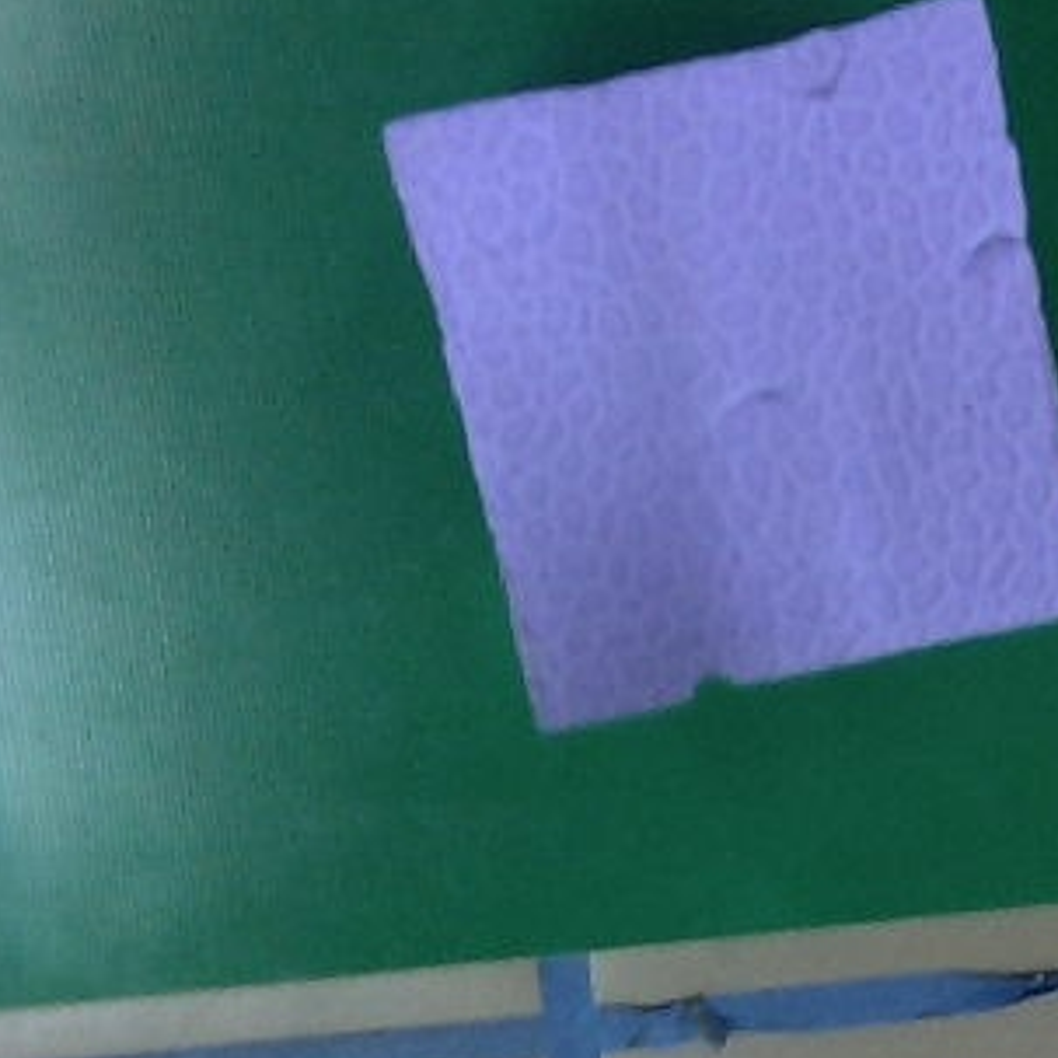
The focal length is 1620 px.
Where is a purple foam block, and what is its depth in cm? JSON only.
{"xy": [735, 284], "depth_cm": 18.0}
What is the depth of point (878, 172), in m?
0.179
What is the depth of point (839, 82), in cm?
17.8
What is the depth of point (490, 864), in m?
0.229
